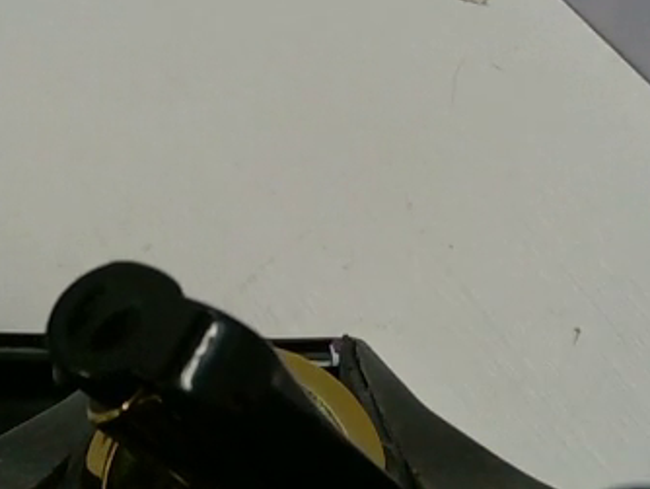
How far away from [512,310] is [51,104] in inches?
12.80

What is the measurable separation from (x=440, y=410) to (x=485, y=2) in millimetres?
307

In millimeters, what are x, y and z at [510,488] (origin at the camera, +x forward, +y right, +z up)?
(78, 19, -25)

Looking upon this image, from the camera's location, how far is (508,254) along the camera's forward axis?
475 mm

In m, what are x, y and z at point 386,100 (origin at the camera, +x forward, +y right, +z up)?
(0.521, 0.041, 0.097)

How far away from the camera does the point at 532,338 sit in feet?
1.479

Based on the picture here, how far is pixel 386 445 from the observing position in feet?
0.306

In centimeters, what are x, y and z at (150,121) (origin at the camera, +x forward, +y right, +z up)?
(50.1, -11.5, 8.1)

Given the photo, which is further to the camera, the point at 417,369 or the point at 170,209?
the point at 170,209

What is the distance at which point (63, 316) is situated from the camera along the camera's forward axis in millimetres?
74

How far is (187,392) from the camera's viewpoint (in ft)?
0.233

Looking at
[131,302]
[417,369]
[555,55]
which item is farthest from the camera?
[555,55]

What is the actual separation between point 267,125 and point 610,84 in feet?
0.785

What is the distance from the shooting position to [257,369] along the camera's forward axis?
7.6cm

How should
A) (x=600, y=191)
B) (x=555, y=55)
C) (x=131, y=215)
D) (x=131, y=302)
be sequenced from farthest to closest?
(x=555, y=55), (x=600, y=191), (x=131, y=215), (x=131, y=302)

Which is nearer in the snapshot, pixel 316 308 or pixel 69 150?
pixel 316 308

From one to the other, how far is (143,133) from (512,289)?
0.833 ft

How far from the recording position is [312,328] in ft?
1.454

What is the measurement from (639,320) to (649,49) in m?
0.194

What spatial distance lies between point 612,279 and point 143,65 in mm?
336

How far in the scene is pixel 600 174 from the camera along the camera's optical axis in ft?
1.657

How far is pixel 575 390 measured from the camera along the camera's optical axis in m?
0.438

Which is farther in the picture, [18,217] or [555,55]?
[555,55]
